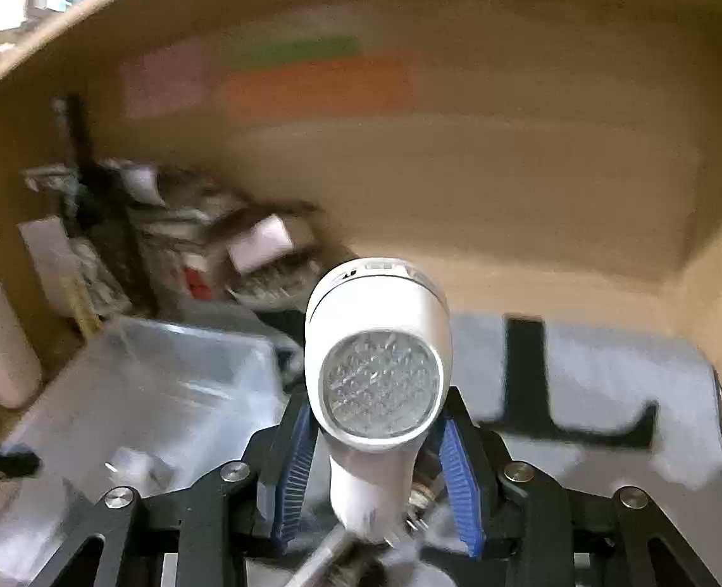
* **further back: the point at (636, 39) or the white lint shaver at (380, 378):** the point at (636, 39)
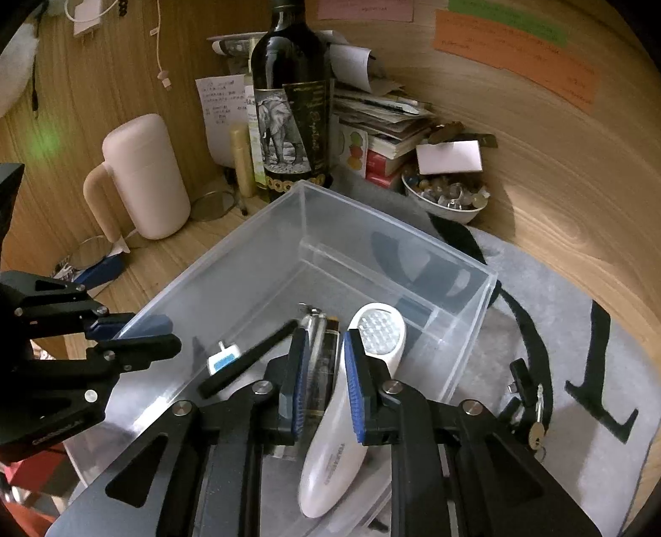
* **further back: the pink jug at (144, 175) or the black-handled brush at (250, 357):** the pink jug
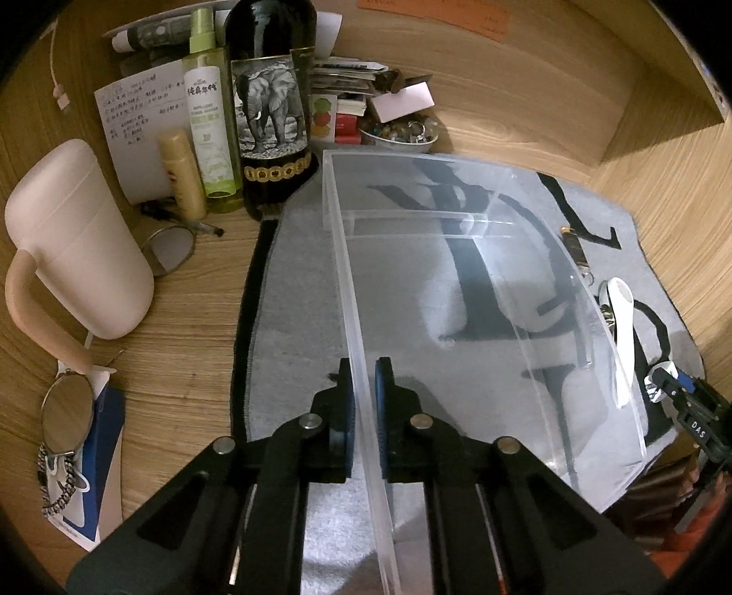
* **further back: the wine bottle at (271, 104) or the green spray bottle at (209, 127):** the green spray bottle
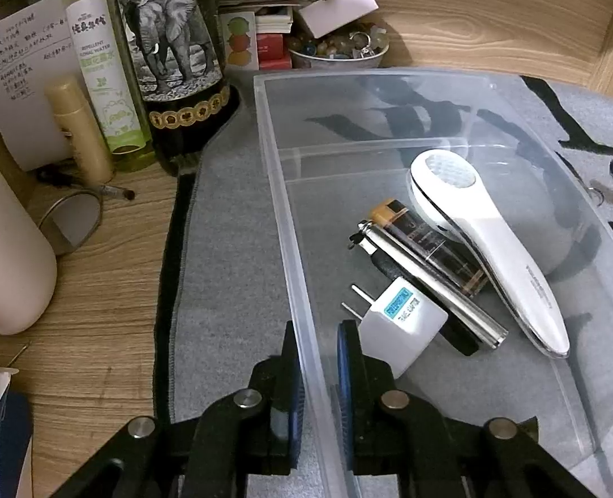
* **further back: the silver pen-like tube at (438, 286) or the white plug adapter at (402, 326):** the silver pen-like tube
